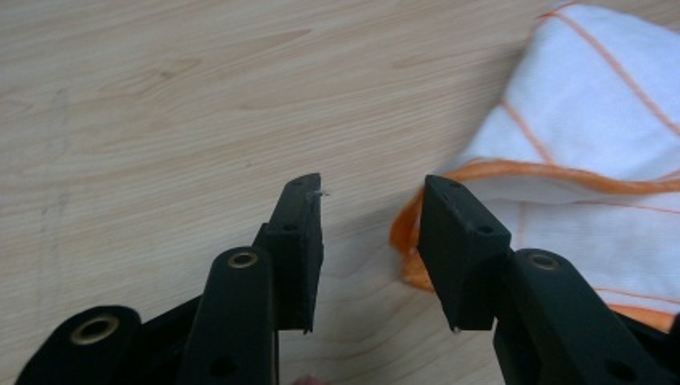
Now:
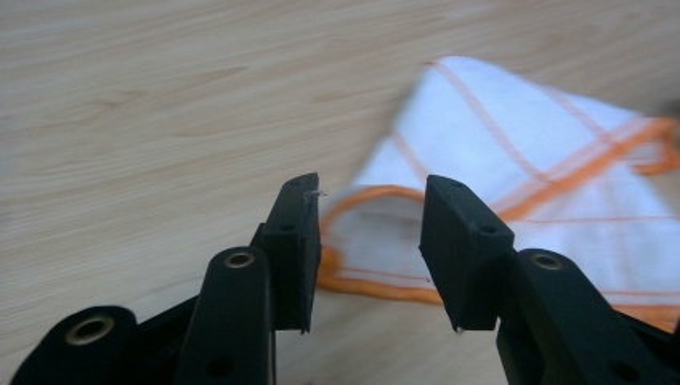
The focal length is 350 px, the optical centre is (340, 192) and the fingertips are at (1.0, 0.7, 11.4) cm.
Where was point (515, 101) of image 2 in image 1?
[670, 59]
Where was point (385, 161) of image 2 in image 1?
[494, 135]
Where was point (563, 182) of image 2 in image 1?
out of view
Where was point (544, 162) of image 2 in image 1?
out of view
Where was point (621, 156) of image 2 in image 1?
out of view
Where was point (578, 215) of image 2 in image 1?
out of view
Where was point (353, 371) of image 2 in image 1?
out of view
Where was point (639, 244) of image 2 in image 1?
out of view
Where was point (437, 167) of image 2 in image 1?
[563, 144]
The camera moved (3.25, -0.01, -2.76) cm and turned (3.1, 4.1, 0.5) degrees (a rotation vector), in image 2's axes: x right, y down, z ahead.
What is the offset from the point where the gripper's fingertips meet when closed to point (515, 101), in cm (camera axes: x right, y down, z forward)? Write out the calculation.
Same point in image 1: (670, 59)
Lens distortion: small
Without the rotation = (670, 59) rotated by (-3.1, -4.1, -0.5) degrees = (619, 85)
Parallax in x = 619 - 515 = 104 px
Pixels from centre = 619 - 340 = 279 px
Depth = (focal length * move right - pixels from centre * move ahead) / parallax = (350 * 3.25 - 279 * (-2.76)) / 104 = (1137.5 - (-770.04)) / 104 = 1907.54 / 104 = 18.3 cm
Right of the camera = (x - centre x) * depth / focal length = (515 - 340) * 18.3 / 350 = 9.2 cm
Down from the camera = (y - centre y) * depth / focal length = (101 - 192) * 18.3 / 350 = -4.8 cm
From the fingertips = (right, down, depth) - fingertips = (9.2, -4.8, 18.3) - (1.0, 0.7, 11.4) = (8.2, -5.5, 6.9) cm
Would the fingertips close on that exact spot? no
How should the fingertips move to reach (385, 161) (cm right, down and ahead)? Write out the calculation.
Same point in image 1: (494, 135)
Lens distortion: small
Without the rotation = (494, 135) rotated by (-3.1, -4.1, -0.5) degrees = (464, 154)
Parallax in x = 464 - 385 = 79 px
Pixels from centre = 464 - 340 = 124 px
Depth = (focal length * move right - pixels from centre * move ahead) / parallax = (350 * 3.25 - 124 * (-2.76)) / 79 = (1137.5 - (-342.24)) / 79 = 1479.74 / 79 = 18.7 cm
Right of the camera = (x - centre x) * depth / focal length = (385 - 340) * 18.7 / 350 = 2.4 cm
Down from the camera = (y - centre y) * depth / focal length = (161 - 192) * 18.7 / 350 = -1.7 cm
From the fingertips = (right, down, depth) - fingertips = (2.4, -1.7, 18.7) - (1.0, 0.7, 11.4) = (1.4, -2.4, 7.3) cm
Would the fingertips close on that exact spot? no
